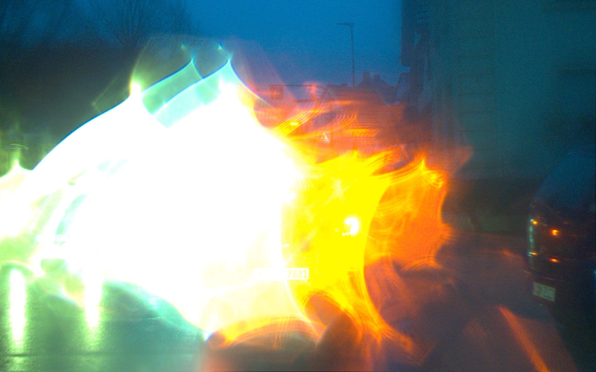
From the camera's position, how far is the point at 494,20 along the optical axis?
21466mm

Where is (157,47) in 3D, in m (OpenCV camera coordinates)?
(-6.86, -6.65, 52.82)

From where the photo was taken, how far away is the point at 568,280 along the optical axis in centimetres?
789

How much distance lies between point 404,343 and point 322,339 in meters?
0.83

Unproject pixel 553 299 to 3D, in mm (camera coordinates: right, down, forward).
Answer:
(1987, 899, 8193)

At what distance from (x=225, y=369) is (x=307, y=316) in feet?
2.89

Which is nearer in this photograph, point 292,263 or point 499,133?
point 292,263

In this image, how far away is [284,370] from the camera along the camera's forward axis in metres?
9.59

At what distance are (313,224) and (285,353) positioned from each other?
3.89 ft

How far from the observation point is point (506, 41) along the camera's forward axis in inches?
843

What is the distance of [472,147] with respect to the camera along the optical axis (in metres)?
21.6

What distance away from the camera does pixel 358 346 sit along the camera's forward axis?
373 inches

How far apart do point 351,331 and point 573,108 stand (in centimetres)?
1331

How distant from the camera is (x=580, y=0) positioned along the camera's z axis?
21.5m

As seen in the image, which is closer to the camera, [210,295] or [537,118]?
[210,295]

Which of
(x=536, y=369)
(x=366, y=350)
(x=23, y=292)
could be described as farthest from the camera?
(x=23, y=292)

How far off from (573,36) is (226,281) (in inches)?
542

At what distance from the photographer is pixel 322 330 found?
963 cm

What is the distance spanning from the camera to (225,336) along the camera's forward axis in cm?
955

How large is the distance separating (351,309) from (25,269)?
29.0 feet

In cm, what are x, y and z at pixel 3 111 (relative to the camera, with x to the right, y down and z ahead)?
(-1037, -250, 3770)

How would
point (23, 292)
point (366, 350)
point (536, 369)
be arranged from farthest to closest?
1. point (23, 292)
2. point (366, 350)
3. point (536, 369)

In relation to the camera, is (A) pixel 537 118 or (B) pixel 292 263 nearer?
(B) pixel 292 263
